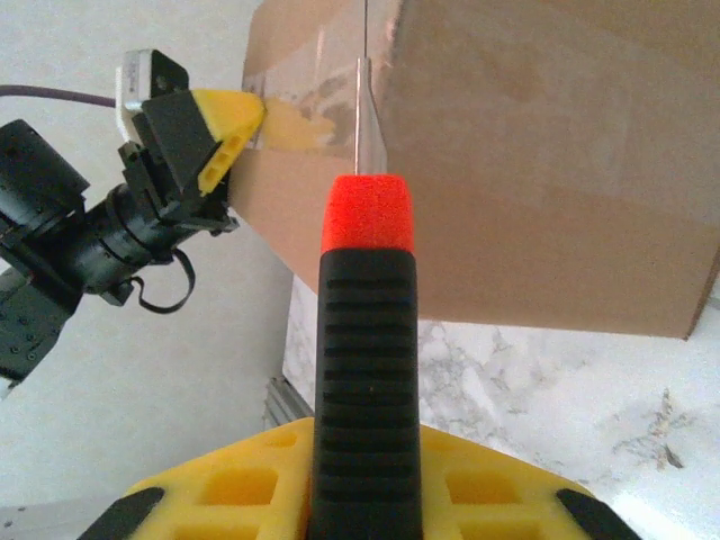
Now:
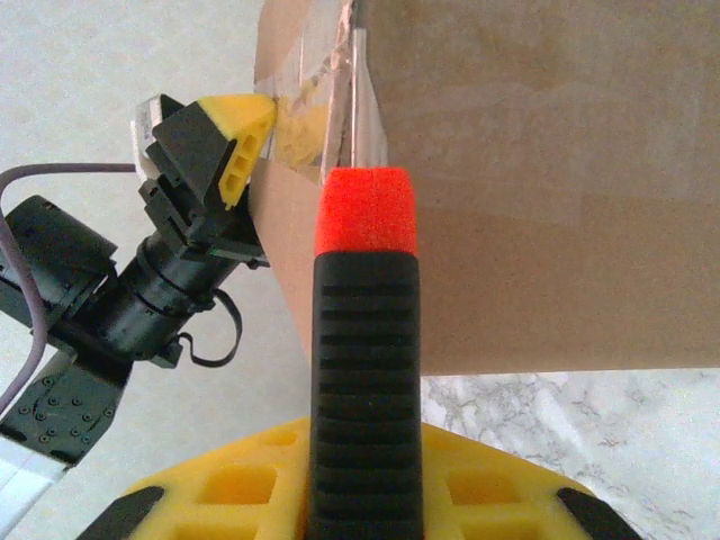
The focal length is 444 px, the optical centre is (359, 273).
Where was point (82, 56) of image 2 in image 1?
out of view
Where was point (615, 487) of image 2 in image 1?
[514, 445]
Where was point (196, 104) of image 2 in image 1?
[189, 94]
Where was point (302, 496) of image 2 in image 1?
on the gripper
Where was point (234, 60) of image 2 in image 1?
[206, 21]
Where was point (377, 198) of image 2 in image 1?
moved
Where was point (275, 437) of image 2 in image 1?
on the gripper
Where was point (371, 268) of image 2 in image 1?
moved
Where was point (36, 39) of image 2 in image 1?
out of view
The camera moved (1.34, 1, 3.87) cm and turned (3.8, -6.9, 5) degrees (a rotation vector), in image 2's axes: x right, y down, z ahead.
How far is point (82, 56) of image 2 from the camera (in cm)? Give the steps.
Match in image 1: out of view, so can't triangulate
Estimated depth ≈ 63.2 cm
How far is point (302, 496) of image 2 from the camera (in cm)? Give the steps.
Match in image 1: it moves with the camera, so can't triangulate
Estimated depth ≈ 6.2 cm
